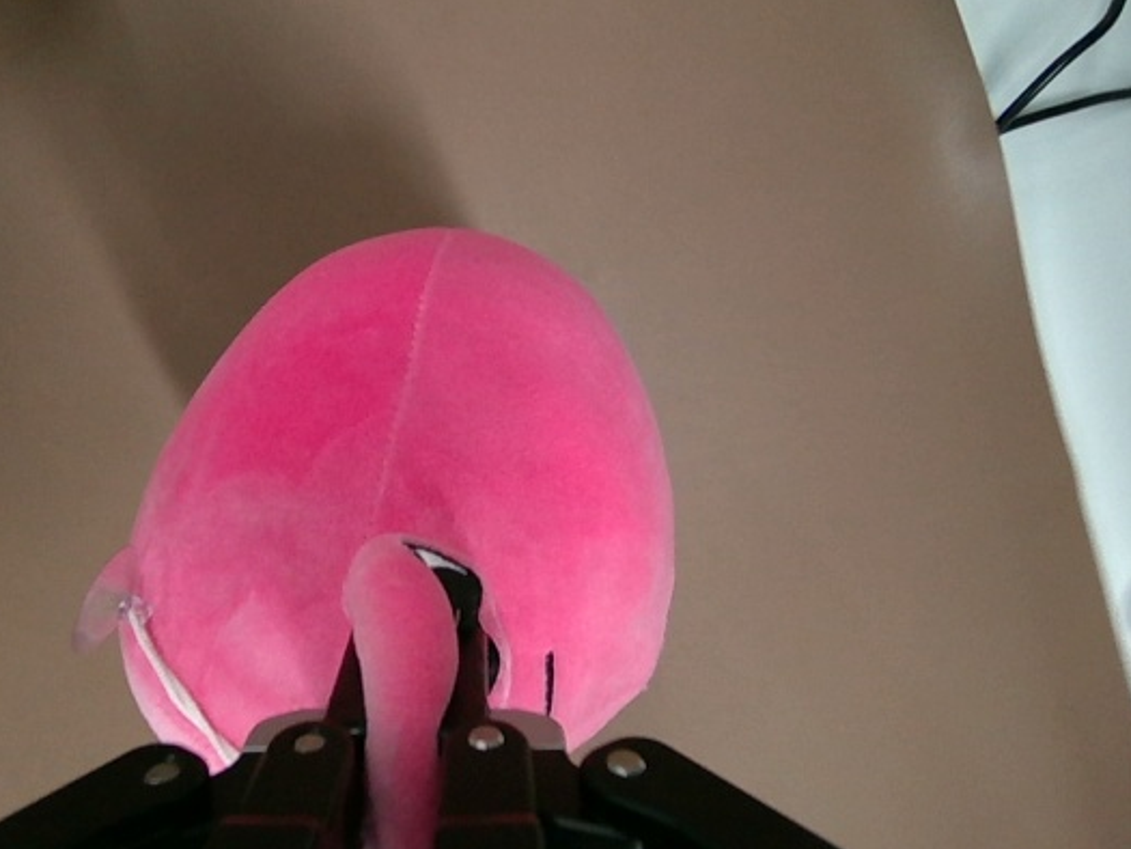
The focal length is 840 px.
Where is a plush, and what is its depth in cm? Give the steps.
Pixel: (431, 393)
Edges: (196, 392), (639, 691)
Apparent span = sqrt((639 - 196)^2 + (691 - 392)^2) = 534 px
True span: about 12.9 cm
Distance from the camera = focal length * true span / apparent span = 840 * 12.9 / 534 = 20.3 cm
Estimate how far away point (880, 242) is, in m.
0.459
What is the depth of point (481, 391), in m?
0.191
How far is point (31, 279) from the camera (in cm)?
42.7
